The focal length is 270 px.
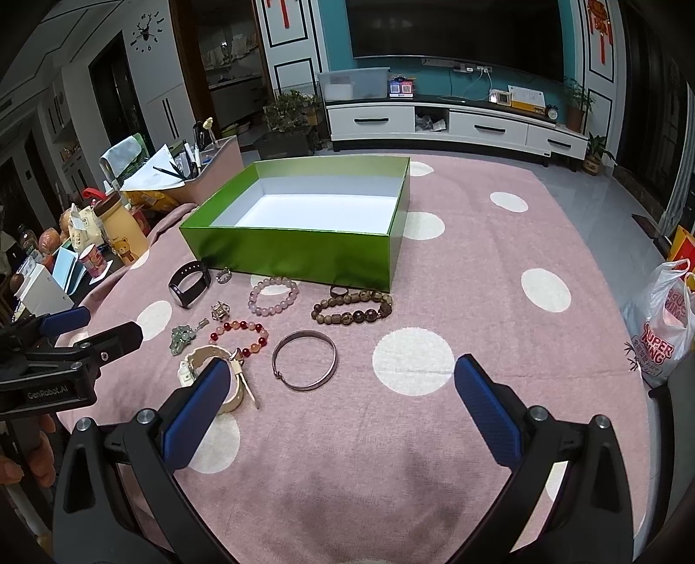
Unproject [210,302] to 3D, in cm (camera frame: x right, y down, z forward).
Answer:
(-16.6, 2.6, 30.2)

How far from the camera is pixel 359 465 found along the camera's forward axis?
6.48 inches

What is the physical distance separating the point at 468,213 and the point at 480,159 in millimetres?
1595

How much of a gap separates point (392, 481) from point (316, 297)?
0.647ft

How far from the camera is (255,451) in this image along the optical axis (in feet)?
0.582

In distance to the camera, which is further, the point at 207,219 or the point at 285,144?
the point at 285,144

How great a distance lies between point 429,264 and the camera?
0.988 ft

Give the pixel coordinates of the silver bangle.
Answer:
(304, 360)

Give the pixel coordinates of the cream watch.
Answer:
[235,394]

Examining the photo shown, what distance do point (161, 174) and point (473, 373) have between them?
0.687 m

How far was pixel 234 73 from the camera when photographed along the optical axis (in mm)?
2881

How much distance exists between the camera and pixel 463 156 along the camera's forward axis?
158.0 cm

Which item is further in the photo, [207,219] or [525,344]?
[207,219]

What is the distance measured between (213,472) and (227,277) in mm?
236

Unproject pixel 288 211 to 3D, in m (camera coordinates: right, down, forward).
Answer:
(-0.091, -0.115, 0.423)

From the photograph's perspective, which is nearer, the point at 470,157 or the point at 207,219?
the point at 207,219

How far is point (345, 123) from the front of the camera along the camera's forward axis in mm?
1639

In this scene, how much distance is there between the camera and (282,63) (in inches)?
61.55

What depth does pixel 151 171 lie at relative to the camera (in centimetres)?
48.9
